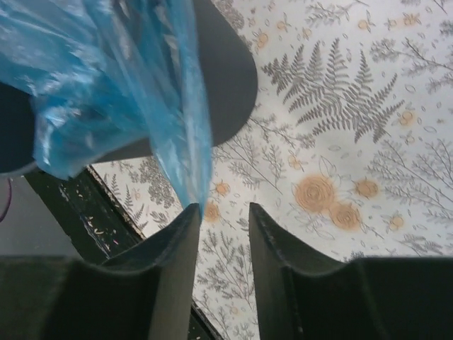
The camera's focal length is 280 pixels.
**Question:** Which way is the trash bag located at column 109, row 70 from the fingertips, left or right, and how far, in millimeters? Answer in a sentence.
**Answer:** Measured sideways from the fingers, the position of the trash bag located at column 109, row 70 is 48mm to the left.

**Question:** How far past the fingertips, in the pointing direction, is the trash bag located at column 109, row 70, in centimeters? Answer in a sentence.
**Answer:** Counting only the direction the gripper points, the trash bag located at column 109, row 70 is ahead of the jaw tips by 2.6cm.

